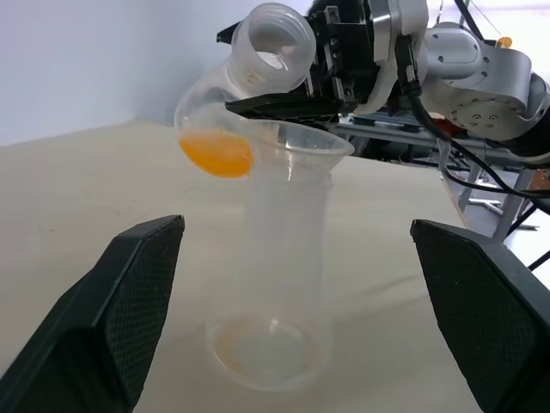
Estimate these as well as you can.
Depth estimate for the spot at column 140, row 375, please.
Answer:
About 7.0 cm from the camera.
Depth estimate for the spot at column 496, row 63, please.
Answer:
About 25.9 cm from the camera.
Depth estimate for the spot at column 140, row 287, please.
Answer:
About 6.9 cm from the camera.
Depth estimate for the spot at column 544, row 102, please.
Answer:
About 26.9 cm from the camera.
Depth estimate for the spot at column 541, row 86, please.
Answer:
About 26.9 cm from the camera.
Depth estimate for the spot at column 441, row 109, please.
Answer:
About 28.5 cm from the camera.
